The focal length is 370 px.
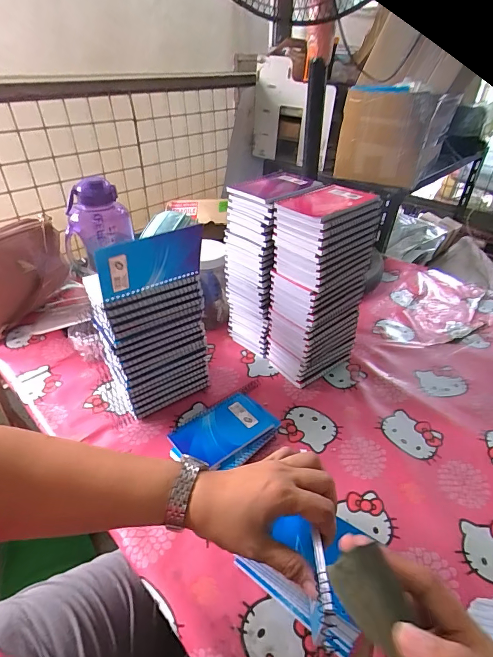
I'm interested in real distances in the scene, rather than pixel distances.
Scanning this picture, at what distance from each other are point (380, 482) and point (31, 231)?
2.591ft

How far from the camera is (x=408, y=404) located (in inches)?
23.11

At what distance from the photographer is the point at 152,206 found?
1.056m

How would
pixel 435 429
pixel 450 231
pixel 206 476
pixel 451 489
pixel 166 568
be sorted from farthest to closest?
pixel 450 231, pixel 435 429, pixel 451 489, pixel 166 568, pixel 206 476

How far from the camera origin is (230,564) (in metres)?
0.399

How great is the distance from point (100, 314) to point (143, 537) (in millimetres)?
264

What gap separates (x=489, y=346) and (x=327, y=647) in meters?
0.590

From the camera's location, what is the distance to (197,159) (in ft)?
3.630

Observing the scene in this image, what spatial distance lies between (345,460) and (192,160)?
37.33 inches

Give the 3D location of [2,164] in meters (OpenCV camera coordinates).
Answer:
(-0.496, -0.334, 0.748)

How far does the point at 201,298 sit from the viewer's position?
51.3cm

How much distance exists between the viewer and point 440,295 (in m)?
0.850

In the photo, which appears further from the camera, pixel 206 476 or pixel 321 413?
pixel 321 413

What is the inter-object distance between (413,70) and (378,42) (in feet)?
0.406

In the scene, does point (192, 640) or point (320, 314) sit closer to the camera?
point (192, 640)

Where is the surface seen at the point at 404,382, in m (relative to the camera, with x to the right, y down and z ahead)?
(0.269, 0.092, 0.629)

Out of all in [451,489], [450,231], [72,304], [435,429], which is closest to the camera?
[451,489]

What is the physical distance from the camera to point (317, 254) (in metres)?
0.483

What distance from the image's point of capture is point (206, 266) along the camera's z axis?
0.666 m

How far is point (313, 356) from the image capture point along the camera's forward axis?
0.597m

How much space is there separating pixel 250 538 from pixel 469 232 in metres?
1.970

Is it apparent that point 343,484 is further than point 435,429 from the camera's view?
No

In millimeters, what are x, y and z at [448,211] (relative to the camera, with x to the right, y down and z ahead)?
(862, -500, 1572)
